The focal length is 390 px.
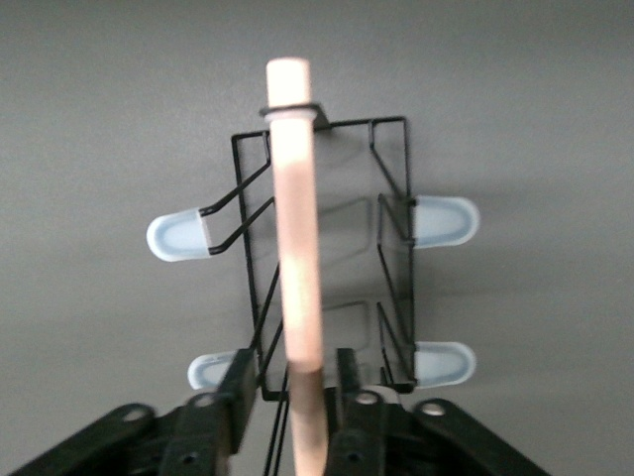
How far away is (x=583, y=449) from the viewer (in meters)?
0.340

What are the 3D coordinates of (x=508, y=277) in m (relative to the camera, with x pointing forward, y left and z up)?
(0.310, -0.153, -0.028)

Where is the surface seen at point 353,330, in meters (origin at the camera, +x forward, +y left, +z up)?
(0.327, -0.028, -0.075)

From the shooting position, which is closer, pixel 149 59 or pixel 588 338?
pixel 149 59

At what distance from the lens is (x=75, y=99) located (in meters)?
0.298

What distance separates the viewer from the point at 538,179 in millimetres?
292

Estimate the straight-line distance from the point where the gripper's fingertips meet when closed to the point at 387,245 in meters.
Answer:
0.170

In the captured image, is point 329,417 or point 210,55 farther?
point 210,55

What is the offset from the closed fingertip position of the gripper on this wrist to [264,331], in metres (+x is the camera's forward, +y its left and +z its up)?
(0.168, 0.037, -0.015)

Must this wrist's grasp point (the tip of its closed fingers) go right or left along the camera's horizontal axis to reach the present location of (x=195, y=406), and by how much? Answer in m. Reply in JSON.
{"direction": "left", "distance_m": 0.027}

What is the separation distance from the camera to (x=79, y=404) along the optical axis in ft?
1.177

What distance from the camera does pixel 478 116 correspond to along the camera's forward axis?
28.5cm

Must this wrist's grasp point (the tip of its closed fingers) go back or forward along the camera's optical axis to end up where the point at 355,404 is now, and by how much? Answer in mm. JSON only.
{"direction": "back", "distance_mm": 48}

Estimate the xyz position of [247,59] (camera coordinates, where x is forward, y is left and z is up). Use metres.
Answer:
(0.285, 0.054, 0.137)

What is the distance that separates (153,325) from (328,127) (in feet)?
0.743

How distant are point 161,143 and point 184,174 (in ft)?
0.096

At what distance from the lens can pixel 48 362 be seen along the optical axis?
1.152ft

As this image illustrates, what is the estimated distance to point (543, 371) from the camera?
1.069ft

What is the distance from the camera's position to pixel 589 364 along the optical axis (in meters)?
0.322

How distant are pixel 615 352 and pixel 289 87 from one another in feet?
1.162

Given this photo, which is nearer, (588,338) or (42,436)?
(588,338)

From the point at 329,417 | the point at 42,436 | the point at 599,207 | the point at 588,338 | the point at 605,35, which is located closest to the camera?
the point at 329,417

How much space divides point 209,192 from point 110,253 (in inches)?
4.05

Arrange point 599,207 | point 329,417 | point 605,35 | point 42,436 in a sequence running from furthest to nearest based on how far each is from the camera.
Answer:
point 42,436 → point 599,207 → point 605,35 → point 329,417

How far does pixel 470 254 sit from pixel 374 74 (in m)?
0.157

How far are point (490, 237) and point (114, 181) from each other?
30.6 cm

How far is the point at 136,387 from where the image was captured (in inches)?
13.83
